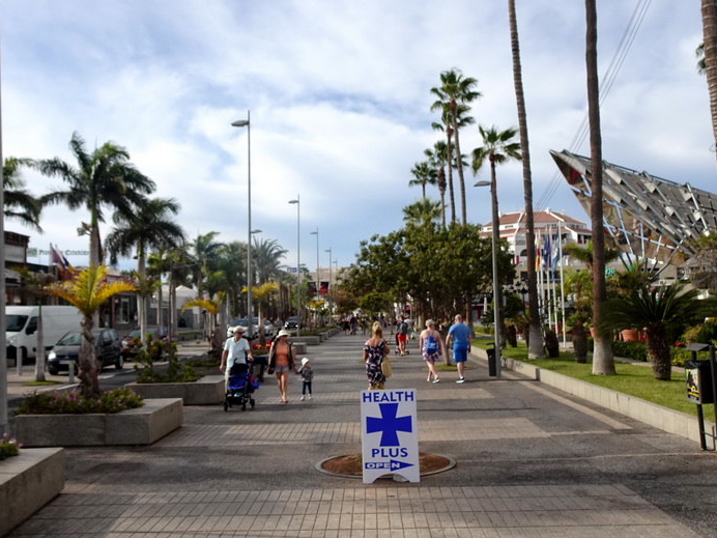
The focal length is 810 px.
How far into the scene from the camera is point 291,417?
1420 cm

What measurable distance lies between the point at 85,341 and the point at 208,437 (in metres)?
2.74

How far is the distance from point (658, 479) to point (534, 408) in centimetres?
650

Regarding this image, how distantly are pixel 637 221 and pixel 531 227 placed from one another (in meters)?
39.3

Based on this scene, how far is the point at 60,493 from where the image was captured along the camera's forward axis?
802cm

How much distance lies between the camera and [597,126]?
1942 centimetres

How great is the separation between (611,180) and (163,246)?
116 feet

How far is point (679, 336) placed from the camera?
24529 millimetres

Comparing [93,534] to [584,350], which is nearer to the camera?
[93,534]

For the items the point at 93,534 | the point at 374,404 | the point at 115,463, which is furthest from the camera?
the point at 115,463

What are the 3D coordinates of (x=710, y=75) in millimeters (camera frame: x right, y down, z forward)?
(5325, -2930, 12596)

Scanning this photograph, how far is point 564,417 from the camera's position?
1344 centimetres

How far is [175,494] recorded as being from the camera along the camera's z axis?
7941 millimetres

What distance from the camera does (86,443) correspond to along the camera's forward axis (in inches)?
434

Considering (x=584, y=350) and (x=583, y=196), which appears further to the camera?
(x=583, y=196)

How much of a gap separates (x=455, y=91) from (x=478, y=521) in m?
39.5

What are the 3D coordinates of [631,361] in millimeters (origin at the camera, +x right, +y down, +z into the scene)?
(8864, 3007, 26687)

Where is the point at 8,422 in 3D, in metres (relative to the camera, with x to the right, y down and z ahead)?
(-5.91, 2.59, 13.54)

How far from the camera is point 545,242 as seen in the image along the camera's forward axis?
41.2m

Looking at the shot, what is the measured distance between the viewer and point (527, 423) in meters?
12.8

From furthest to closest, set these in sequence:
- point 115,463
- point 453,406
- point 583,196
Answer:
point 583,196
point 453,406
point 115,463

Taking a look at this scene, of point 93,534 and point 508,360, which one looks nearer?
point 93,534

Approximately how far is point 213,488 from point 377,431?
178 cm
